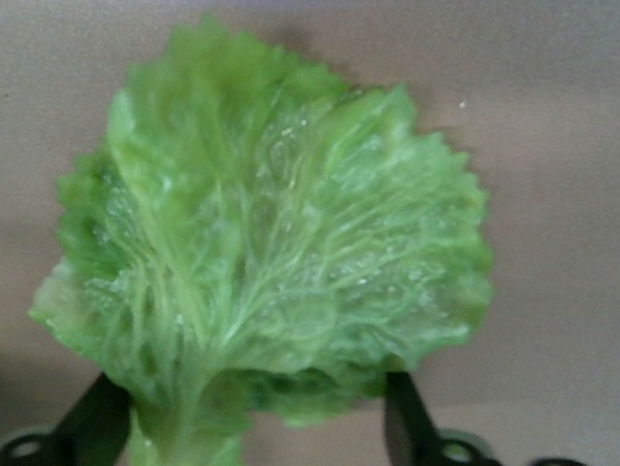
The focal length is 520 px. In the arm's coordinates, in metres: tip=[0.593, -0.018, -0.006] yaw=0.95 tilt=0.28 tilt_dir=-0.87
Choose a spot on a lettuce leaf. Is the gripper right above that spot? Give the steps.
Lettuce leaf: at (265, 281)
Where the gripper would land: (259, 389)
Error right in the image ~ 0.005 m
Error up in the image ~ 0.054 m
Image right, in the arm's axes = (cos(yaw), sin(yaw)) = (cos(0.95), sin(0.95)) = (0.582, 0.813)
Image up, in the arm's axes = (-sin(yaw), cos(yaw)) = (-0.813, 0.582)
Move = error right * image right + error up * image up = 0.005 * (0.582, 0.813) + 0.054 * (-0.813, 0.582) = (-0.041, 0.035) m
New position = tip + move = (0.593, -0.018) + (-0.041, 0.035) = (0.552, 0.017) m
Distance to move = sqrt((-0.041)**2 + 0.035**2) = 0.054 m
Lined up (within 0.02 m)? 0.054 >= 0.02, so no
